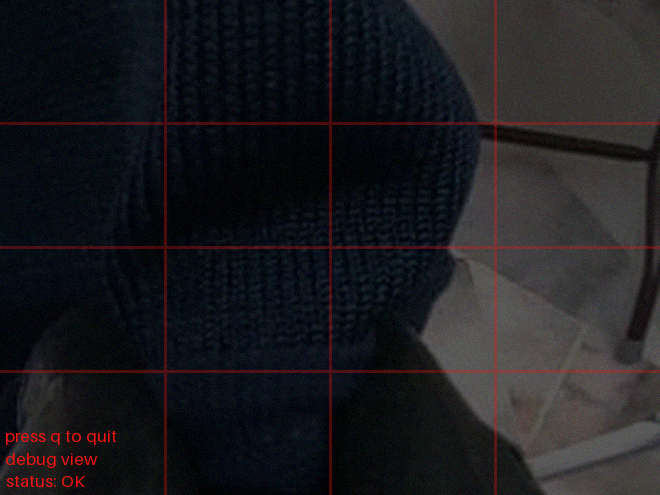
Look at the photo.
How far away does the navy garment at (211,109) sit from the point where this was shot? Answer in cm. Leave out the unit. 7.1
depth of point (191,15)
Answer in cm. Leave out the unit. 6.9
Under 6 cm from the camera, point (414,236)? no
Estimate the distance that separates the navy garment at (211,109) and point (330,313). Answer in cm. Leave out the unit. 1.7
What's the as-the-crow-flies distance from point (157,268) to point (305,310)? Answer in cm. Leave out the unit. 1.1
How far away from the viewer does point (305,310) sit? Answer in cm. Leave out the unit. 7.1
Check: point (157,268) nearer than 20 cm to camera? yes
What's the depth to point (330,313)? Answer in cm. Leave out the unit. 7.2
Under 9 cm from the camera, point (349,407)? yes
